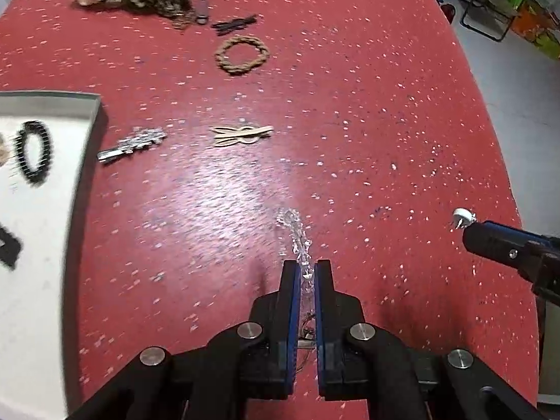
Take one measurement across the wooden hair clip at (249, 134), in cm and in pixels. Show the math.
Real size ≈ 5.4 cm
Opposite edges: (214, 136), (271, 134)
Size in pixels = √((271 − 214)² + (136 − 134)²) = 57 px
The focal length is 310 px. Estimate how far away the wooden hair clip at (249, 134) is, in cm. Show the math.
Depth = focal length × real size ÷ size in pixels = 310 × 5.4 ÷ 57 = 29.4 cm
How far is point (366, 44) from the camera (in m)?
0.39
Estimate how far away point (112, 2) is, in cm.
27.4
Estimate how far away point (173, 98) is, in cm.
27.2
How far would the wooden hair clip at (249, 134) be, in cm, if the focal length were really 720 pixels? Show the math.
Depth = focal length × real size ÷ size in pixels = 720 × 5.4 ÷ 57 = 68.2 cm
